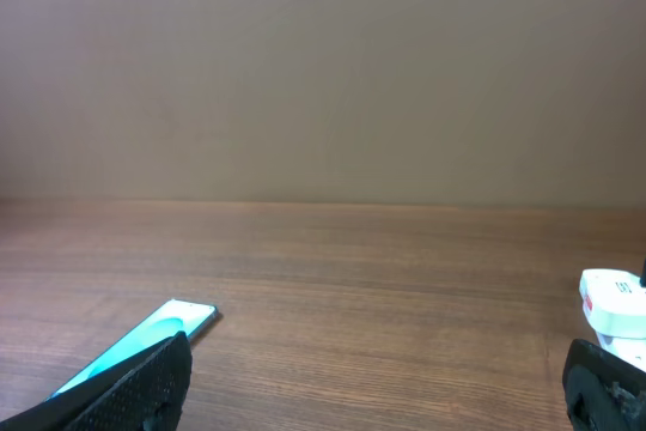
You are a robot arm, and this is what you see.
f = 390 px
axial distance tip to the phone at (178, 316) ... 25 cm.
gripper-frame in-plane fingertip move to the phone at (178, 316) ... 21 cm left, 19 cm down.
